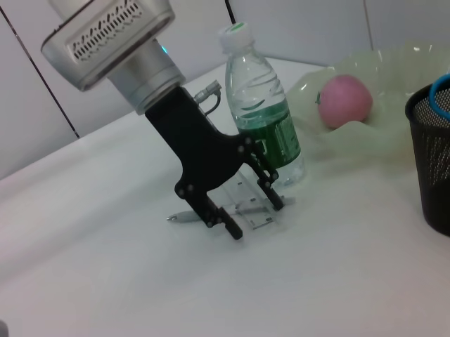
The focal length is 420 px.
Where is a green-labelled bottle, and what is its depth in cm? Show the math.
Location: (264, 113)
Endpoints: (233, 23), (282, 183)
Span in pixels = √((282 - 233)² + (183 - 23)²) = 167 px
Actual span ≈ 17.7 cm
Depth = focal length · actual span / span in pixels = 420 · 17.7 / 167 = 44.5 cm
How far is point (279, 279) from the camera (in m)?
0.369
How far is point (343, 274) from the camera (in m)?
0.350
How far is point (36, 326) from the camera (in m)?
0.422
